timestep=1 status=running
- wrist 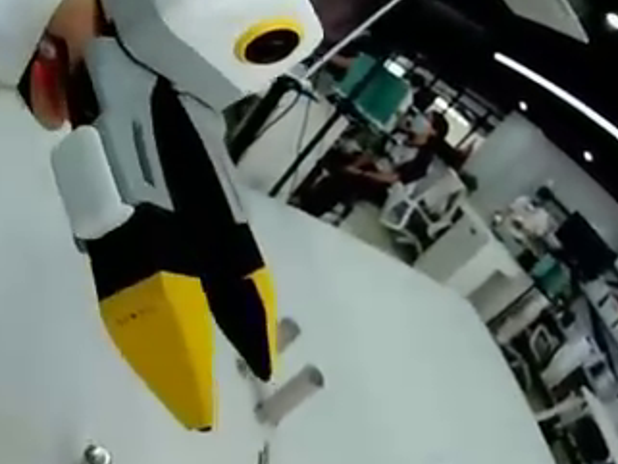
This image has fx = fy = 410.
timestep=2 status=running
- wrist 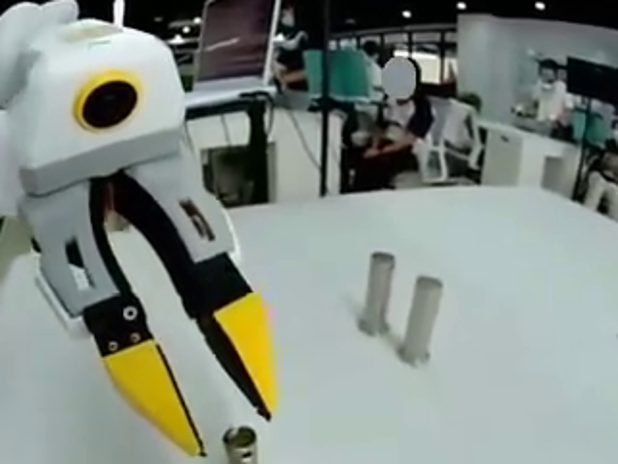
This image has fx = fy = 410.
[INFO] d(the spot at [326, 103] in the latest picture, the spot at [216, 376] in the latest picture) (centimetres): 178.4
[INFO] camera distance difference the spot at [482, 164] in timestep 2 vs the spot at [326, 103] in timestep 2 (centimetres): 142.2
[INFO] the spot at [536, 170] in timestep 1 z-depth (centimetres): 483.8
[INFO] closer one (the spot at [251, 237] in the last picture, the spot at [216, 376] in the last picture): spot at [216, 376] in the last picture
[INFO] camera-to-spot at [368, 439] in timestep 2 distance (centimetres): 21.6
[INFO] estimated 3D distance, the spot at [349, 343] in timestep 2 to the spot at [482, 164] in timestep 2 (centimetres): 342.2
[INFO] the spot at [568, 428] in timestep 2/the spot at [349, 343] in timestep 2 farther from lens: spot at [349, 343] in timestep 2
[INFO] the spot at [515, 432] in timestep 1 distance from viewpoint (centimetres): 66.4
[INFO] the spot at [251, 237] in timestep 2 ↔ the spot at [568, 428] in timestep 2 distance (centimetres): 40.0
